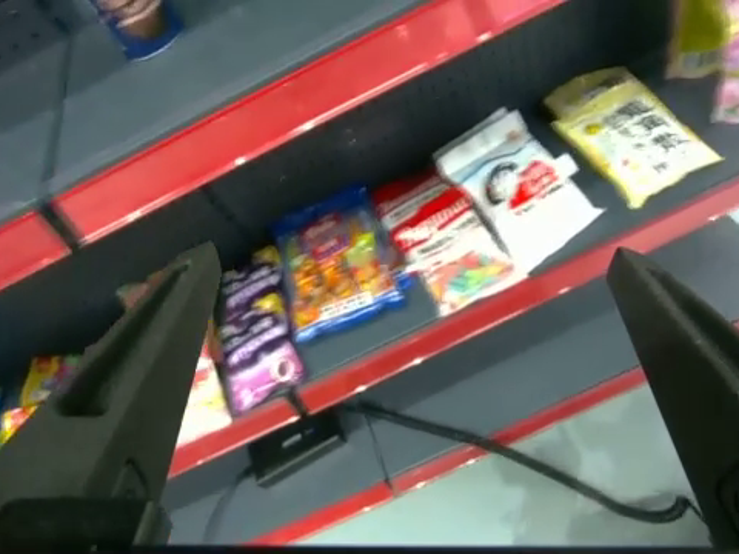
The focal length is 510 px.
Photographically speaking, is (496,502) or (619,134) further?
(496,502)

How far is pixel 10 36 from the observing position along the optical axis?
56.6 cm

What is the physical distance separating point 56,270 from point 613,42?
95.2cm

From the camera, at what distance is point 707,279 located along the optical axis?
0.986 m

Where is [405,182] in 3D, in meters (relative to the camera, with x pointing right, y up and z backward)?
(0.061, 0.155, -0.840)

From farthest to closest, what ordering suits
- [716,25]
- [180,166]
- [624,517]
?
[624,517] > [716,25] > [180,166]

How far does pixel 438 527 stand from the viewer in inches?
39.48

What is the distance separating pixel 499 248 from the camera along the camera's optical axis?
2.290ft

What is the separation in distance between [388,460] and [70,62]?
0.833 meters

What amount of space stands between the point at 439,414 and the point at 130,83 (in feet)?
2.650

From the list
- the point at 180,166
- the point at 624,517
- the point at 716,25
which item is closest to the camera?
the point at 180,166

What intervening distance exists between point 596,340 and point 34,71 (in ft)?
3.246

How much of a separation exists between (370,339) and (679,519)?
27.23 inches

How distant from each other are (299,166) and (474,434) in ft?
1.974

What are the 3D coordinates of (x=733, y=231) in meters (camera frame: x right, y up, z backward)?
(0.744, 0.092, -1.016)

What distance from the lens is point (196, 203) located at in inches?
30.96

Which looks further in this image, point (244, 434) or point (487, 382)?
point (487, 382)

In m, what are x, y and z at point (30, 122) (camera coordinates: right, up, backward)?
(-0.316, 0.144, -0.481)

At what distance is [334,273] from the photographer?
0.748 metres

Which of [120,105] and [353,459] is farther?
[353,459]

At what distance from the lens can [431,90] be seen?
0.763 m

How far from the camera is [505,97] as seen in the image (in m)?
0.813

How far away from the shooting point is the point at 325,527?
1.024 m
